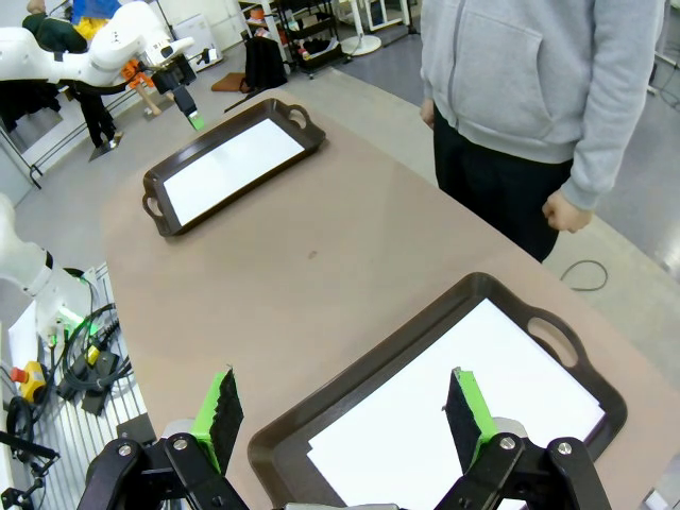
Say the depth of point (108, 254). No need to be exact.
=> approx. 29 in
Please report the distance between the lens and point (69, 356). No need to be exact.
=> approx. 29 in
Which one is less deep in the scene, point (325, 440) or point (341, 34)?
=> point (325, 440)
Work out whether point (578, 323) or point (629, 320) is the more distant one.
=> point (629, 320)
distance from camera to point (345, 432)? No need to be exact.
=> approx. 17 in
